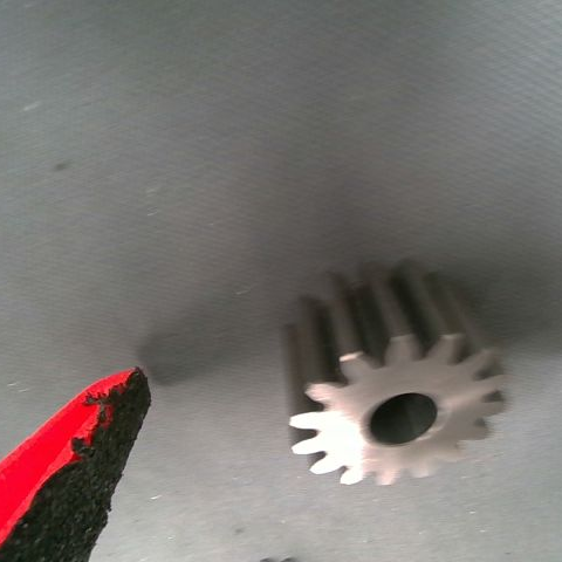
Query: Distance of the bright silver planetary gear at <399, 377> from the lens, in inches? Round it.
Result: 3 inches
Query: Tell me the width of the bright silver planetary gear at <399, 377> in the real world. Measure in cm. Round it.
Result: 4 centimeters
